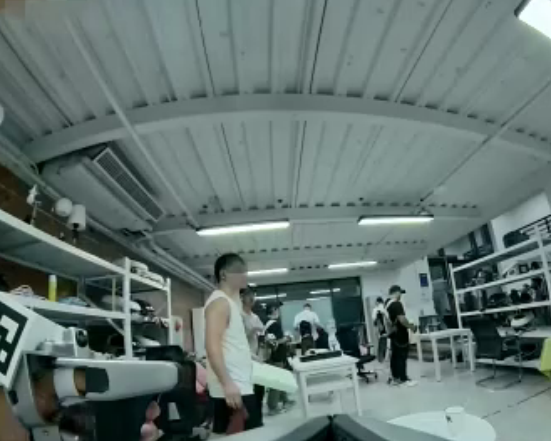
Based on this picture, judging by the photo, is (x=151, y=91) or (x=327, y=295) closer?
(x=151, y=91)

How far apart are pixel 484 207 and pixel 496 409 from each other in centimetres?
362.6

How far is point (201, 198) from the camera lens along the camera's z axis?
3487mm

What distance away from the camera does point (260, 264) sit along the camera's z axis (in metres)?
5.587

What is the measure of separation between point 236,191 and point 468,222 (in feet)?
14.256

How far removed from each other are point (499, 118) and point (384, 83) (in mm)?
1369

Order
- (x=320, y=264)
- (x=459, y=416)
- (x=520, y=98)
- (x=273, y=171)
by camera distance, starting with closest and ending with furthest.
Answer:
(x=459, y=416)
(x=520, y=98)
(x=273, y=171)
(x=320, y=264)

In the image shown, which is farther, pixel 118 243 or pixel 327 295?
pixel 327 295

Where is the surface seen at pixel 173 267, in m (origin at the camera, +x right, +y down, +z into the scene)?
(-1.967, 0.817, 4.830)

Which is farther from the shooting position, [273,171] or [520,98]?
[273,171]

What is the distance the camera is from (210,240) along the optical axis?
4.842 m

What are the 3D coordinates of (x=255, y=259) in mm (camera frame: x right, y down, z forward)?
(-452, 825, 5615)

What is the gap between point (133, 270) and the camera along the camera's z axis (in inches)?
112.50

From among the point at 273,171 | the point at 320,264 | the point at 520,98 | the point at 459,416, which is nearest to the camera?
the point at 459,416

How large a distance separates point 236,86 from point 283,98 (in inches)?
14.60

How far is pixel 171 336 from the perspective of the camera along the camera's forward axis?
318.1 cm

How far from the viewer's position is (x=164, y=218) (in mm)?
3860

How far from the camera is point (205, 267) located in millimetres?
5695

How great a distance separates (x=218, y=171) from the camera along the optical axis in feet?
9.910

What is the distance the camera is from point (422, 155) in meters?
2.734

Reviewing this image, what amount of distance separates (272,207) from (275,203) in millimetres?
122

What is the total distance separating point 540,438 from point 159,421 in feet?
10.521

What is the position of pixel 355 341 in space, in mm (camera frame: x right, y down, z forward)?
(1507, 2292, 4309)
